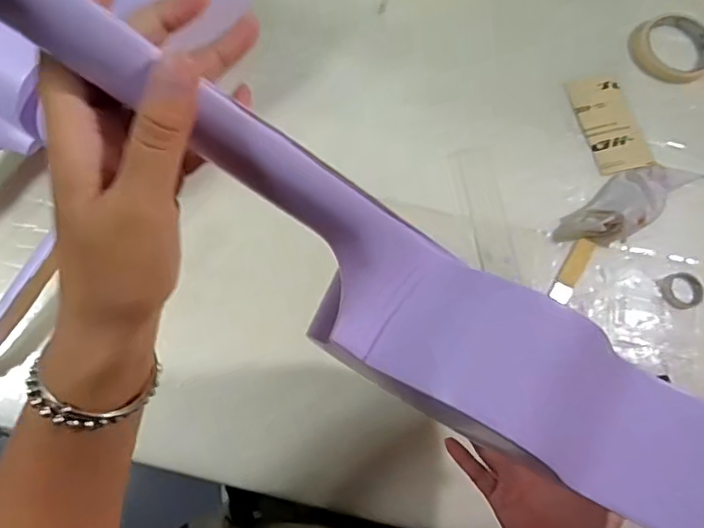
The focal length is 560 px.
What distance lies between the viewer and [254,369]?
1.867 ft

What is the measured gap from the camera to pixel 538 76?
2.367ft

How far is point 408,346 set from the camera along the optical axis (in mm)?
281

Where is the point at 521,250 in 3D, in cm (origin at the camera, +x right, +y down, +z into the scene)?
(17.7, -1.6, 63.8)

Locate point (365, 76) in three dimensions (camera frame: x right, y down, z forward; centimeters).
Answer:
(1.4, -22.4, 66.8)

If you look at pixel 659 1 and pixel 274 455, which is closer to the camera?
pixel 274 455

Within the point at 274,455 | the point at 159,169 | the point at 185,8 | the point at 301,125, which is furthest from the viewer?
the point at 301,125

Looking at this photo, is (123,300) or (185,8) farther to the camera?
(185,8)

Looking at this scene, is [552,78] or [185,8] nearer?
[185,8]

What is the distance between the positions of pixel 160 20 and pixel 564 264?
1.734 ft

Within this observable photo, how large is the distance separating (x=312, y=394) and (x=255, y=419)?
6.4cm

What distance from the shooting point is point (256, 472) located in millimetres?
562

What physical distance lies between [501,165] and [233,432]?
0.419m

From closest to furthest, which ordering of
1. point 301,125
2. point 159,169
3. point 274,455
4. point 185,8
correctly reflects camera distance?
point 159,169 < point 185,8 < point 274,455 < point 301,125

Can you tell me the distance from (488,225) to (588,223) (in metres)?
0.097

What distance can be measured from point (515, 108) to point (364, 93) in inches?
6.93

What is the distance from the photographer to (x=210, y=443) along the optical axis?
55.7cm

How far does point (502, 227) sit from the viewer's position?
0.649 metres

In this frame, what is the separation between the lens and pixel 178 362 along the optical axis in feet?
1.824

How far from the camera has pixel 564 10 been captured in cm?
74.2

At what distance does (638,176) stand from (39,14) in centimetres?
63.7

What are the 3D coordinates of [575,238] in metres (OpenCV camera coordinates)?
(0.230, -0.028, 0.632)

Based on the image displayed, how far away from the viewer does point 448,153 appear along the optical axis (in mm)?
665
